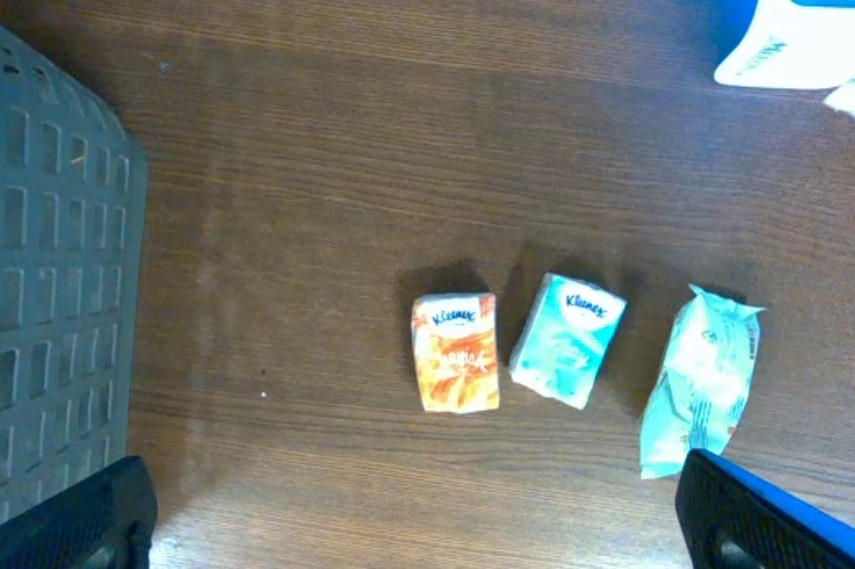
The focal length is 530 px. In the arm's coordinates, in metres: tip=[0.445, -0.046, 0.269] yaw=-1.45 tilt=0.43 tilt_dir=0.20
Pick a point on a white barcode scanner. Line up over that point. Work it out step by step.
White barcode scanner: pixel (798, 43)
Going straight down, the gripper lands at: (432, 338)
Error right in the picture ≈ 0.210 m
Error up in the picture ≈ 0.176 m
Picture right, in the arm's axes = (cos(yaw), sin(yaw)) = (cos(-1.45), sin(-1.45)) = (0.121, -0.993)
Picture up, in the arm's axes = (-sin(yaw), cos(yaw)) = (0.993, 0.121)
Move = error right × picture right + error up × picture up = 0.210 × (0.121, -0.993) + 0.176 × (0.993, 0.121) = (0.200, -0.187) m
Goal = tip + move = (0.445, -0.046) + (0.200, -0.187) = (0.645, -0.233) m
Length of the move = √(0.200² + (-0.187)²) = 0.274 m
Lined up to begin with (within 0.02 m)? 0.274 ≥ 0.02, so no
